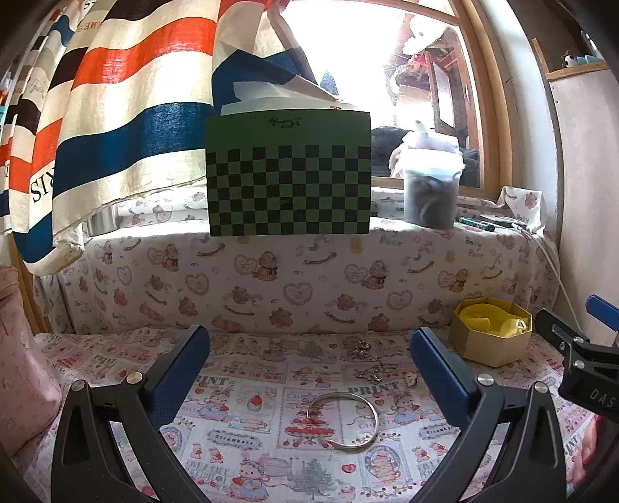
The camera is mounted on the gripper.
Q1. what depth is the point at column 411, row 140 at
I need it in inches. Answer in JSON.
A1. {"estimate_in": 16.7}

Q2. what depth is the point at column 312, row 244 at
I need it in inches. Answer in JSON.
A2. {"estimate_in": 10.5}

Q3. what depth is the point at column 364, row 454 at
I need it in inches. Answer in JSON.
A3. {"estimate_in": 5.3}

